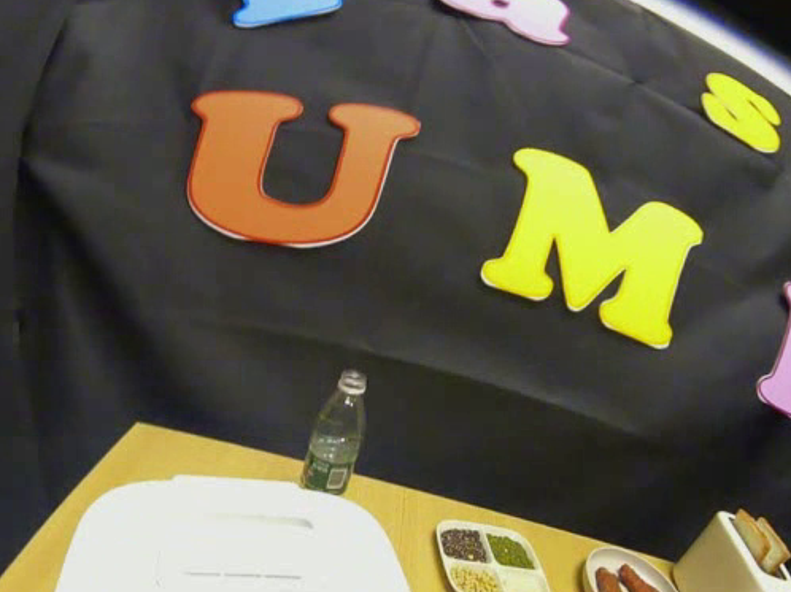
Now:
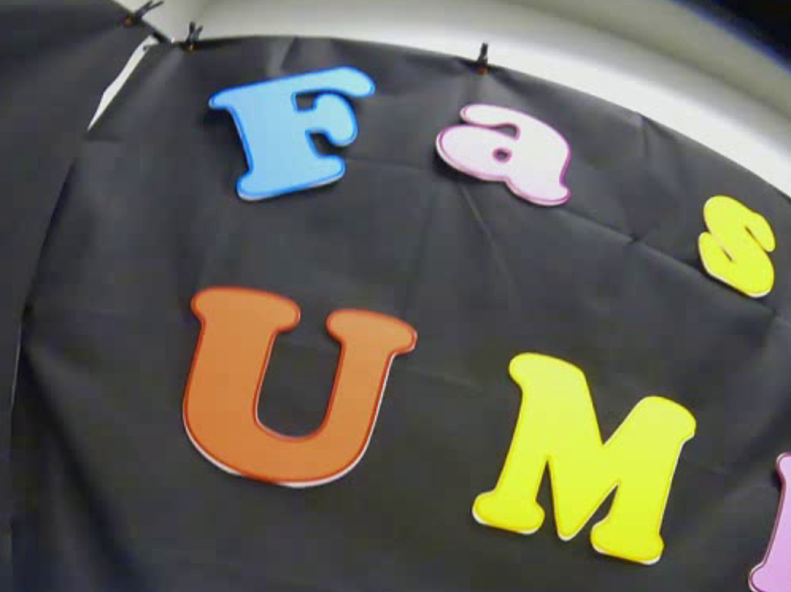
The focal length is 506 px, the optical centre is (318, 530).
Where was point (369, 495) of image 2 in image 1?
[376, 260]
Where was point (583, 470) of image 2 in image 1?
[591, 251]
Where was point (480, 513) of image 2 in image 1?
[489, 276]
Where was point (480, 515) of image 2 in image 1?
[489, 278]
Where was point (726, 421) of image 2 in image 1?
[734, 240]
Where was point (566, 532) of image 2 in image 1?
[575, 304]
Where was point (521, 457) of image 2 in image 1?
[528, 232]
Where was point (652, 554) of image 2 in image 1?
[661, 339]
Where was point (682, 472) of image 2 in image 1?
[690, 271]
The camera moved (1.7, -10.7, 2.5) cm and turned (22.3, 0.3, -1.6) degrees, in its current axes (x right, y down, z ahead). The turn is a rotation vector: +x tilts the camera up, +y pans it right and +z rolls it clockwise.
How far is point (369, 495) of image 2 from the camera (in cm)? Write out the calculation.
In image 1: (376, 260)
Lens distortion: too large to triangulate
Depth by eye ≈ 70.3 cm
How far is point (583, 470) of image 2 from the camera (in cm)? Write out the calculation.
In image 1: (591, 251)
Lens distortion: too large to triangulate
Depth by eye ≈ 66.8 cm
